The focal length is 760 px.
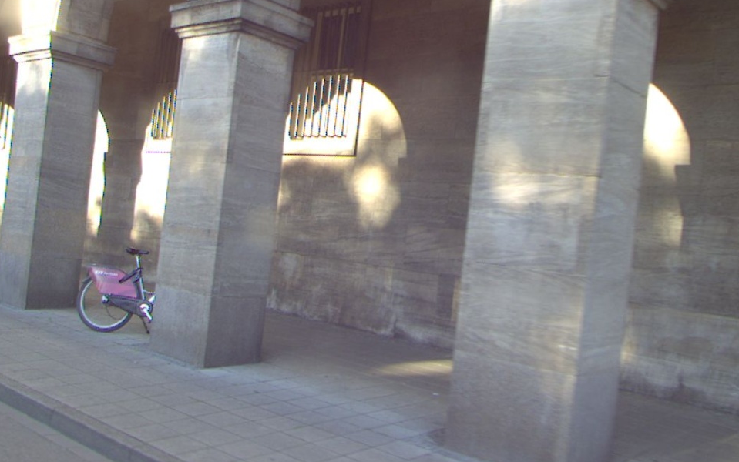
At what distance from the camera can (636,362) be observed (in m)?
7.91

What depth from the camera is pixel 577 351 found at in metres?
4.73

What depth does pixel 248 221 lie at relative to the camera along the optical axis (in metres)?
7.29

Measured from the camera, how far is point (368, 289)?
10251 millimetres

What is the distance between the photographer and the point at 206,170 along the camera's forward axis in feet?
23.7

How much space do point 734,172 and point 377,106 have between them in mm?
4669

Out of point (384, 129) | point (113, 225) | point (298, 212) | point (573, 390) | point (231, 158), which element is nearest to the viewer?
point (573, 390)

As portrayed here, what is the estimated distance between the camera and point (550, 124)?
4.97 m

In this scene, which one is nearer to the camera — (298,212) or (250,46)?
(250,46)

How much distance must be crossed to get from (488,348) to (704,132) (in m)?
4.03

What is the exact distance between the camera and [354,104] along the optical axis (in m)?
10.7

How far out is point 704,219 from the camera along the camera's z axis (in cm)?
762

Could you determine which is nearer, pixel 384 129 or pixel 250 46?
pixel 250 46

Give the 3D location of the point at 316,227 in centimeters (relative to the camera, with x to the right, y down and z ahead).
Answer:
(-78, -5, 1103)

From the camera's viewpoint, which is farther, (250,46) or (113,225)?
(113,225)

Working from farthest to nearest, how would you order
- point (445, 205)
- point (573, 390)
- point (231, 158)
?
point (445, 205), point (231, 158), point (573, 390)

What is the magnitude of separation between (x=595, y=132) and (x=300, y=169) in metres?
6.95

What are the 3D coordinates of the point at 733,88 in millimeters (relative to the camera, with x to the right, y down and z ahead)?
(3561, -1340, 7549)

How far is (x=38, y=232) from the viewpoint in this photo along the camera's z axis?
9.38 metres

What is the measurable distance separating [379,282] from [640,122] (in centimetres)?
547

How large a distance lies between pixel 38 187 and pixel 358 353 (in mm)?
4446

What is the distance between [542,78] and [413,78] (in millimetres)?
5213

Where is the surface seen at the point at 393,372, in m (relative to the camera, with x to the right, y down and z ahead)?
(0.24, 1.39, 7.73)
